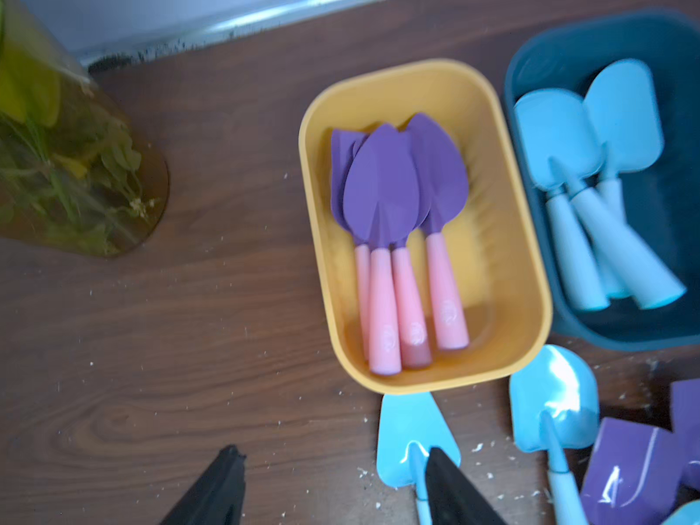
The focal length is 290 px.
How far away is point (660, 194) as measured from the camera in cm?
31.4

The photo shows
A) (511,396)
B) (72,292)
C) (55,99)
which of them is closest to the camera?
(55,99)

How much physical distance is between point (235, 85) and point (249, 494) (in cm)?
40.9

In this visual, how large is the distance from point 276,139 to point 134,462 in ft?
1.136

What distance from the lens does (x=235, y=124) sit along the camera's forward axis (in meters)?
0.332

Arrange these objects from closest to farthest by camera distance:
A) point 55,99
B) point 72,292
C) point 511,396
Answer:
point 55,99
point 511,396
point 72,292

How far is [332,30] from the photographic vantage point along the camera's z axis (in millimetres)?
353

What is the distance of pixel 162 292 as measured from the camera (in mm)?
297

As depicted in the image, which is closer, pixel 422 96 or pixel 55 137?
pixel 55 137

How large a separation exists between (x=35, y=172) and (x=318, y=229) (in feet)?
0.667

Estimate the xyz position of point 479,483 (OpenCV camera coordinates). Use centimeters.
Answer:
(11.7, 18.8, 26.9)

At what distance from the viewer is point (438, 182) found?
28.8 cm

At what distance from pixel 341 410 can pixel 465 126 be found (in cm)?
27.9

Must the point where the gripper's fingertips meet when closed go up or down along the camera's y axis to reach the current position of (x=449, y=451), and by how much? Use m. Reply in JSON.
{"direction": "down", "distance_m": 0.106}

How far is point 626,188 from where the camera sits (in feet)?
1.039

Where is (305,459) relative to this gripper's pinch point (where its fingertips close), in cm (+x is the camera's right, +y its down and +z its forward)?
(-3.6, 12.1, 17.8)

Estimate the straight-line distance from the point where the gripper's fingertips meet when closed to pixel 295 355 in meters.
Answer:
0.203

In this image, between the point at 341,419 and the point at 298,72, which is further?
the point at 298,72

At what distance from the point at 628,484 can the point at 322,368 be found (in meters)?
0.276

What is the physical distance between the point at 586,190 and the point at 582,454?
8.76 inches

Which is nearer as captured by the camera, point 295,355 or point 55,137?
point 55,137

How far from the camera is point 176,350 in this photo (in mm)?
287

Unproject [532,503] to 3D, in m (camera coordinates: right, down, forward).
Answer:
(0.162, 0.202, 0.266)

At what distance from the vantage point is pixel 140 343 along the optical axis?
28.8cm

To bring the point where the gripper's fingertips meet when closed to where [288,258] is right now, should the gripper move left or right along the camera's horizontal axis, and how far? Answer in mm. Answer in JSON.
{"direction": "left", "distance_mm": 59}

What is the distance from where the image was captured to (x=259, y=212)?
1.027ft

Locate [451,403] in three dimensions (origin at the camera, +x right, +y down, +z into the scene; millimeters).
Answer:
(95, 125, 281)
